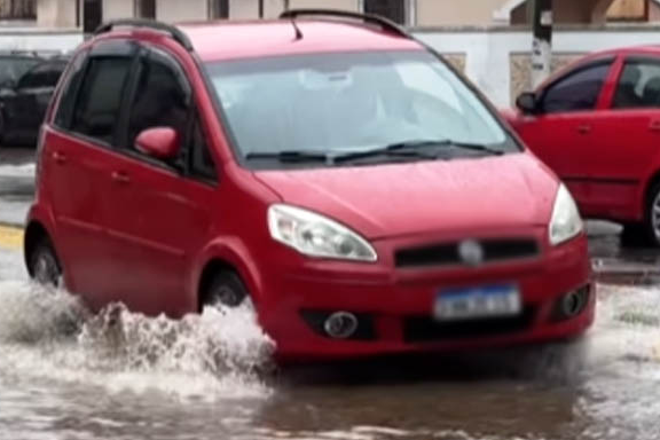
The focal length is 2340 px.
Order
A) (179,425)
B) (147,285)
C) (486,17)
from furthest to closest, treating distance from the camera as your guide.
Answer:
(486,17), (147,285), (179,425)

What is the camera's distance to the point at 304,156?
36.3 ft

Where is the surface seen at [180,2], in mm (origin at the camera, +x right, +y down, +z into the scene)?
(-2742, -3981, 42985)

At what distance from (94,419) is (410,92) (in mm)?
2685

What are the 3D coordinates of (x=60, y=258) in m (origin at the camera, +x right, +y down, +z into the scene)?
(-1.49, 0.21, 12.92)

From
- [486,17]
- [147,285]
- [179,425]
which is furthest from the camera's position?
[486,17]

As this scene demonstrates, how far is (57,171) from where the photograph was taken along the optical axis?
12.9 m

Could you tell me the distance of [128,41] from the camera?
12.6 m

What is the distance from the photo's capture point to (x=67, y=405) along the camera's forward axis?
34.3 feet

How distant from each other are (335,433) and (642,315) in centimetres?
321

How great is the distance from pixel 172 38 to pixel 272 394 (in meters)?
2.35

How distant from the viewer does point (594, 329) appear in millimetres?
11959

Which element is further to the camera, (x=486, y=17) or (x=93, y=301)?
(x=486, y=17)

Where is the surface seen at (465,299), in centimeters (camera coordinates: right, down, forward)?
(60, 35, 1037)

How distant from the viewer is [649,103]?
17.7m

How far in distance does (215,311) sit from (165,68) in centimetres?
164

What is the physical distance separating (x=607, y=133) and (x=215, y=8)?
80.5 feet

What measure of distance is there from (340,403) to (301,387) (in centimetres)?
45

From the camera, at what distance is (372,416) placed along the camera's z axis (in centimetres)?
1000

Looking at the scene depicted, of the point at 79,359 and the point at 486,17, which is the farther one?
the point at 486,17

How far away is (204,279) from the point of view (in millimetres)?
10998

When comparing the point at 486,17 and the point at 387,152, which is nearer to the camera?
the point at 387,152

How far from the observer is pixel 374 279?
33.6 ft
